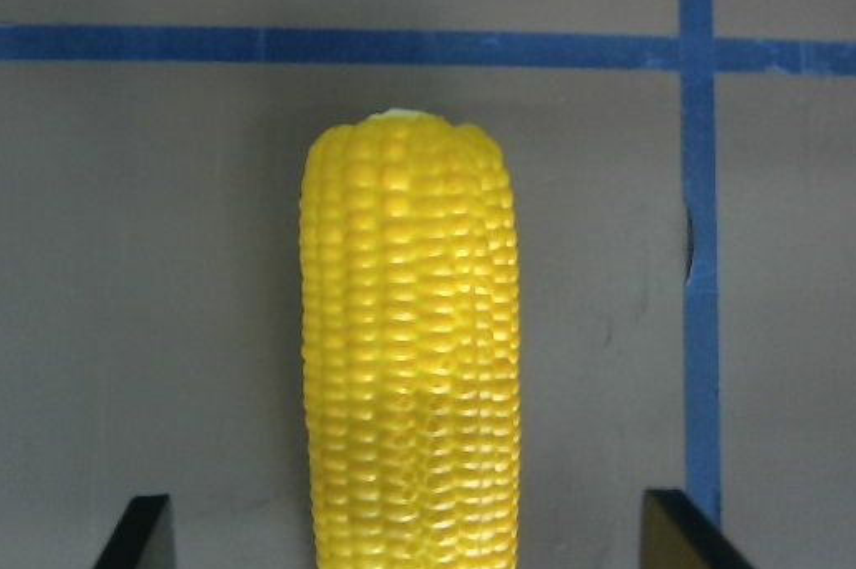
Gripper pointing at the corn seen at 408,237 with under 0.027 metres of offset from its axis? nope
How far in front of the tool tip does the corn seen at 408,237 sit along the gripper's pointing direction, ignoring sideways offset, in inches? 0.3 inches
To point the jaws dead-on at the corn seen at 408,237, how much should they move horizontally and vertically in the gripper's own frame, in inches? 0.1 inches right, 2.2 inches up
